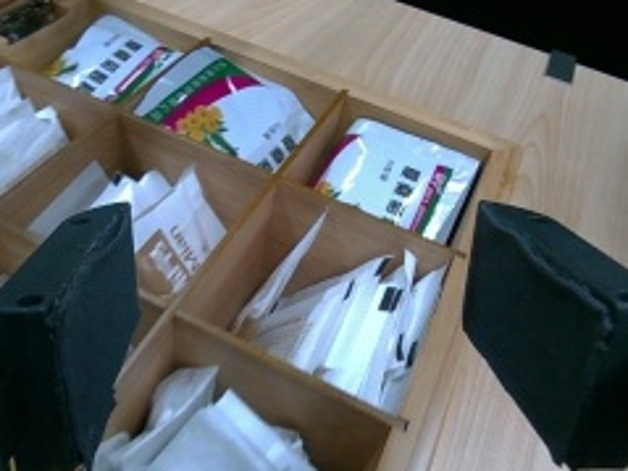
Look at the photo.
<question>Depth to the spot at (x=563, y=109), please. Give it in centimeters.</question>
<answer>43.6cm.</answer>
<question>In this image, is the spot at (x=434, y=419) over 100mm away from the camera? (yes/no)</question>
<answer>Yes.</answer>
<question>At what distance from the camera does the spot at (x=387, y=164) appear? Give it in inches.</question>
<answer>9.6in.</answer>
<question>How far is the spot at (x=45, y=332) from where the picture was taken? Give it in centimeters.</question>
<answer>6.8cm.</answer>
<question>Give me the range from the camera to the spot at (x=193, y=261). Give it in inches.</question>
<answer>8.1in.</answer>
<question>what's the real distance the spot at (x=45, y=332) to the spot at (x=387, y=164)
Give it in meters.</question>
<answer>0.192m.</answer>
